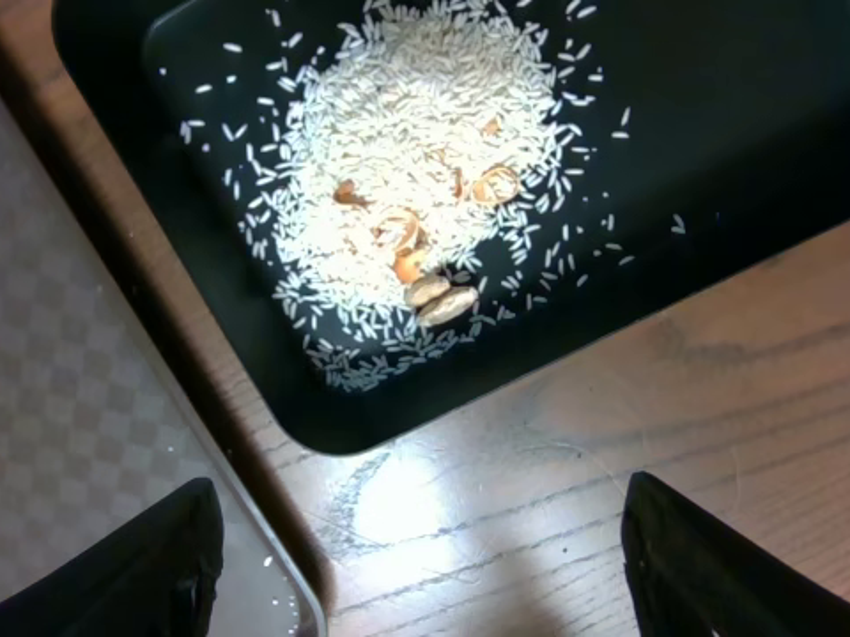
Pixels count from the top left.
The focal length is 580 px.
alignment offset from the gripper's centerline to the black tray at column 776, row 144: 14.2 cm right, then 4.0 cm up.
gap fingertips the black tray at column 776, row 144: 21.7 cm.
